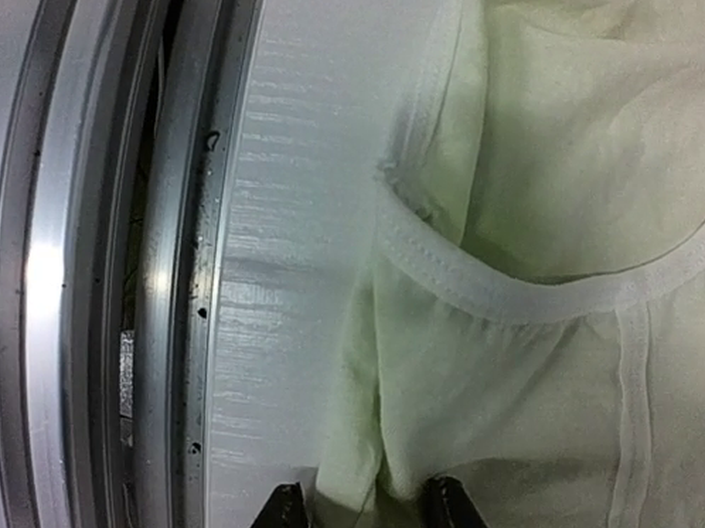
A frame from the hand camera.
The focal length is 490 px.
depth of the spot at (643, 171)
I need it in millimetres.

100 mm.

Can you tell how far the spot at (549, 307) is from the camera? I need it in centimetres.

9.6 cm.

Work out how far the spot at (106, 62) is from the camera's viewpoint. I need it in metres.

0.085 m.

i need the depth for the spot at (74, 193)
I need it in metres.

0.085 m.

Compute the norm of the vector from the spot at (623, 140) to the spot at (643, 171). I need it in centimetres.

0.9 cm.

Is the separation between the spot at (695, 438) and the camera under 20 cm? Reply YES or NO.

YES.

